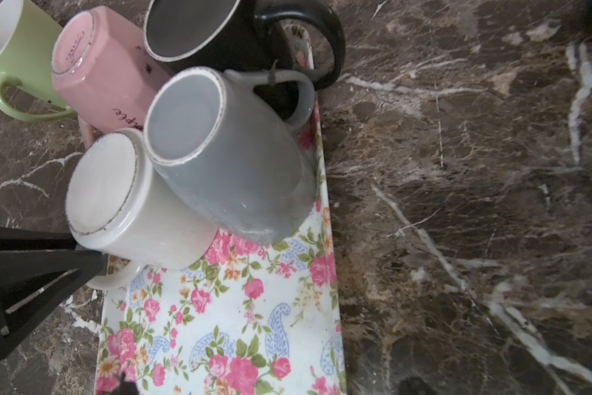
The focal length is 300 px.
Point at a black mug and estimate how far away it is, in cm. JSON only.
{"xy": [213, 25], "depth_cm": 16.7}
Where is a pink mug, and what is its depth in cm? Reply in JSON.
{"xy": [109, 79], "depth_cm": 19.7}
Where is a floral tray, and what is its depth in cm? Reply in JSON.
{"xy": [222, 333], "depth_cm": 22.7}
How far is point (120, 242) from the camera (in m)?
0.192
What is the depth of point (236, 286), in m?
0.231
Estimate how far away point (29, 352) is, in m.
0.330
